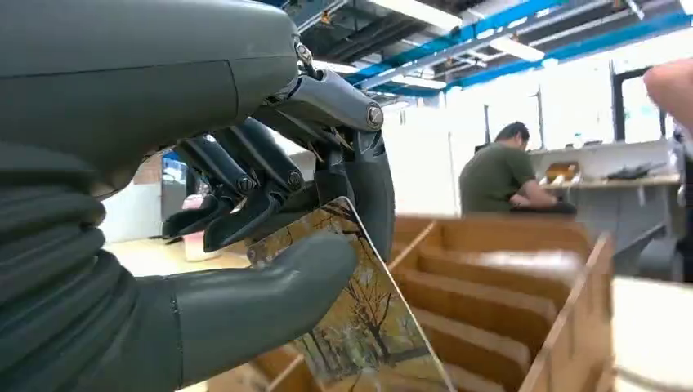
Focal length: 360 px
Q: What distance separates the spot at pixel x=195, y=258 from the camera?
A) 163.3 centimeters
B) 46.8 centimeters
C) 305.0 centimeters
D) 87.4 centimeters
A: D) 87.4 centimeters
